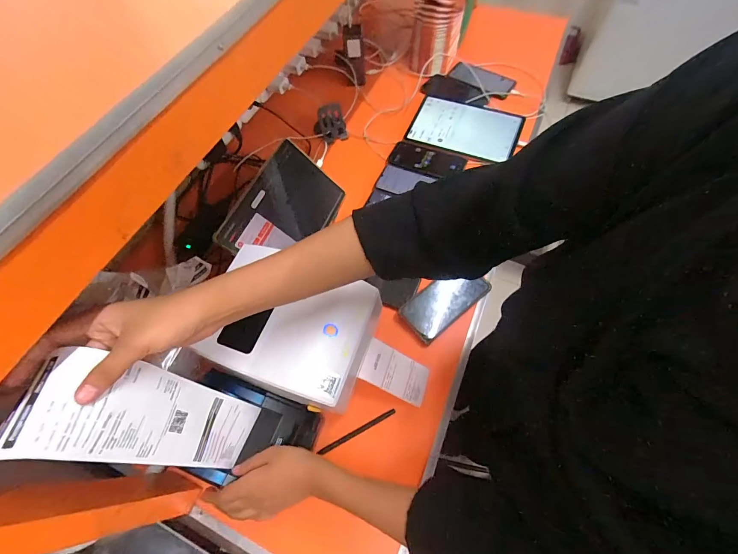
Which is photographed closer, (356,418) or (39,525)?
(39,525)

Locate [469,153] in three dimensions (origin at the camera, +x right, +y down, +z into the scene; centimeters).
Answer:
(23.9, -29.3, 78.7)

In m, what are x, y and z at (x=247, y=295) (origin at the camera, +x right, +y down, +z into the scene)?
(-0.109, 0.017, 0.299)

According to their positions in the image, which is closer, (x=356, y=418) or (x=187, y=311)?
(x=187, y=311)

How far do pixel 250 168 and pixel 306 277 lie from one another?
0.636 metres

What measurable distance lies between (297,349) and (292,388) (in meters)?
0.047

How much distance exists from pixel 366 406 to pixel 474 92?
0.951m

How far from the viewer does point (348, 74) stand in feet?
3.175

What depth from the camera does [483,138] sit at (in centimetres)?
79.3

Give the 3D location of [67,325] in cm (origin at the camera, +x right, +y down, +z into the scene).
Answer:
(-23.4, 3.8, 25.9)

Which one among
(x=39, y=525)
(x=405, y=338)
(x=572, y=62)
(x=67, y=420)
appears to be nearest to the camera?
(x=67, y=420)

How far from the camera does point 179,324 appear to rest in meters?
0.273

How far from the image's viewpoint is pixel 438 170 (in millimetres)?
757

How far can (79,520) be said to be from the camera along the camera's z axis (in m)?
0.298

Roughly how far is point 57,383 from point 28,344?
3.4 centimetres

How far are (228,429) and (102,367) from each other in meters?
0.217

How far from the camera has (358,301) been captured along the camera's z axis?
450 millimetres

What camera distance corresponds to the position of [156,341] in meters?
0.264

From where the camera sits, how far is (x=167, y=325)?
26.9cm

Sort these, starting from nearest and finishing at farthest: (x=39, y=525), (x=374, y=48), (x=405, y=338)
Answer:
(x=39, y=525)
(x=405, y=338)
(x=374, y=48)

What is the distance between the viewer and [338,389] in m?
0.407

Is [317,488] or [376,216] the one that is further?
[317,488]

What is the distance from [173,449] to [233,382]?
121mm
